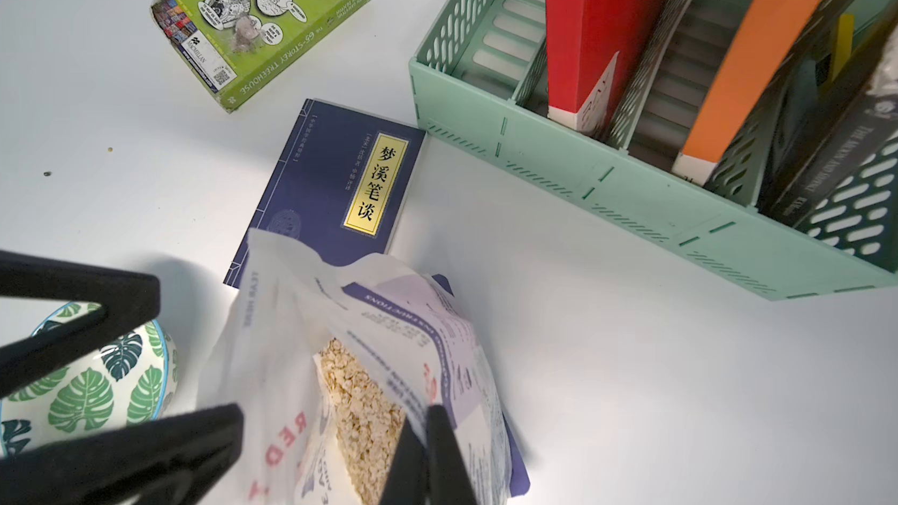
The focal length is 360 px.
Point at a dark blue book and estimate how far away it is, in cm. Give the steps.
Pixel: (339, 181)
Opposite edges: (277, 163), (401, 205)
Size in pixels = sqrt((401 - 277)^2 + (205 - 163)^2) = 131 px
Actual size: about 13.2 cm
Distance from the camera = focal length * actual size / size in pixels = 360 * 13.2 / 131 = 36.3 cm
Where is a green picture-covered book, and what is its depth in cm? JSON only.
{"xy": [250, 11], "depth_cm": 38.0}
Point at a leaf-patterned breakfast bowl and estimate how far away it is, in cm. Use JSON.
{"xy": [114, 388], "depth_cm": 29.6}
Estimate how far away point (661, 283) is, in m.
0.30
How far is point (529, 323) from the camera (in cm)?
29.9
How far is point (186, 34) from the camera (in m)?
0.37
